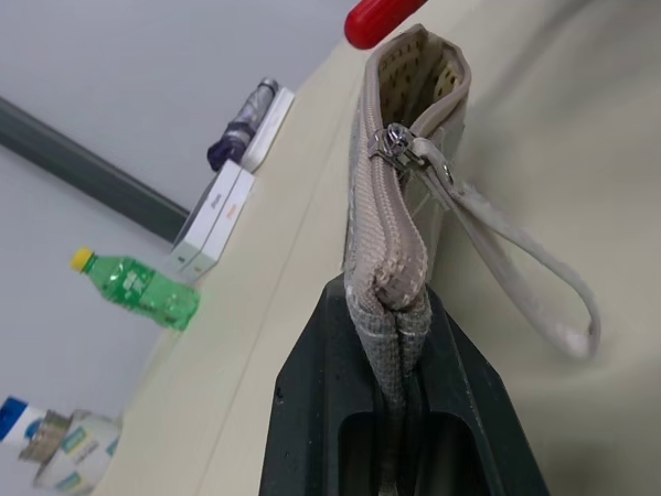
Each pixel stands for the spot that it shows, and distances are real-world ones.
dist pixel 52,153 to pixel 554,78? No need to be exact. -> 899mm.
Order pixel 290,116 and pixel 219,205 by distance to the camera: which is closest? -> Pixel 219,205.
Pixel 439,92 closer than pixel 554,78? (Y/N) -> Y.
Measured from the camera, is pixel 52,153 farther than pixel 457,333? (Y/N) -> Y.
For this image, is pixel 433,354 less than 100mm away from the camera? (Y/N) -> Y.
So how far is pixel 433,354 from pixel 219,205? No need to be exact. -> 566mm.
